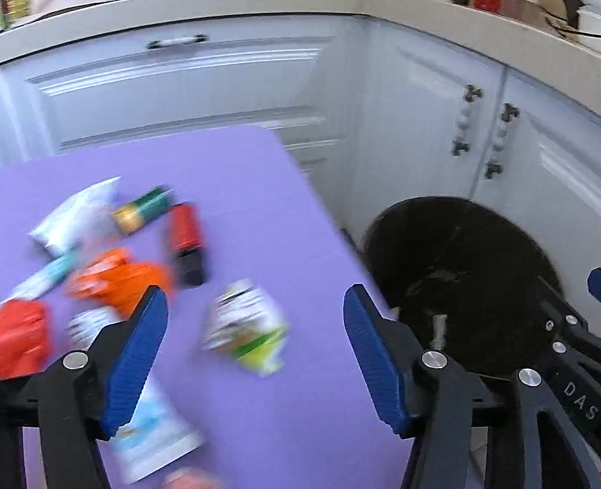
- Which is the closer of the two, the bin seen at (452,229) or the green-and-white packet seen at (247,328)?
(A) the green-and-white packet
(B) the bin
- (A) the green-and-white packet
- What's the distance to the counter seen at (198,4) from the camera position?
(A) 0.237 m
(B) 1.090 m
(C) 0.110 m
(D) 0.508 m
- (D) 0.508 m
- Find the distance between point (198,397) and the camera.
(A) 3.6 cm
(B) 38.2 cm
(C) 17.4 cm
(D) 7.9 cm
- (C) 17.4 cm
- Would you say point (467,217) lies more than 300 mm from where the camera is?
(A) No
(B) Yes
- (B) Yes
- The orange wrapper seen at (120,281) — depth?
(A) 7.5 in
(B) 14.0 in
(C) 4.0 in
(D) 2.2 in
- (A) 7.5 in
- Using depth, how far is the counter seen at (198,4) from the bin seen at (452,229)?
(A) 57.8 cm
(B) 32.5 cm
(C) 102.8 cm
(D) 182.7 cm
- (A) 57.8 cm
